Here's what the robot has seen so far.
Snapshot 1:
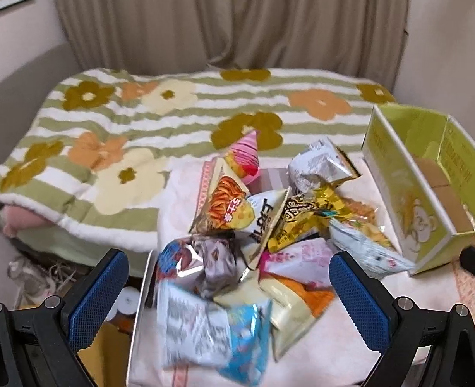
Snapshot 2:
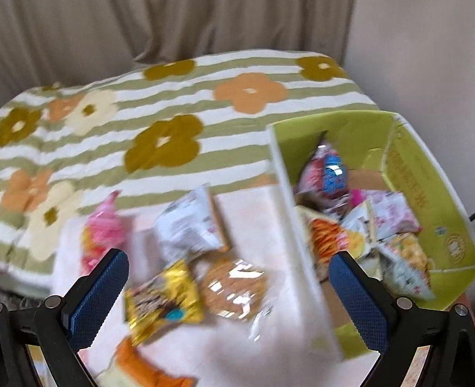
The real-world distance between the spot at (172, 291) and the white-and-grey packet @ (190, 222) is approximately 9.3 cm.
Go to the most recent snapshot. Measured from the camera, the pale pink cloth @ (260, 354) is 27.0 cm away.
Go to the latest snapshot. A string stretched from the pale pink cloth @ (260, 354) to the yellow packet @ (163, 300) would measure 15.1 cm.
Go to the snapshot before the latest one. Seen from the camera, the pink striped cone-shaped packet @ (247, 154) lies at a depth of 40.5 cm.
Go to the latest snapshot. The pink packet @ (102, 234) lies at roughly 30.4 cm from the camera.
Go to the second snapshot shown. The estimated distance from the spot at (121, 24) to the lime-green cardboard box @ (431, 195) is 145.3 cm.
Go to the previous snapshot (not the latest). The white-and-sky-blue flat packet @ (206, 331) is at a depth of 21.4 cm.
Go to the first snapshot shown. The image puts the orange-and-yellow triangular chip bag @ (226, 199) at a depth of 31.4 cm.
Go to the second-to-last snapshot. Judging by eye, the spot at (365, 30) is 106.2 cm from the camera.
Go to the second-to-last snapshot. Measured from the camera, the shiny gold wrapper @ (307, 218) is 31.3 cm away.
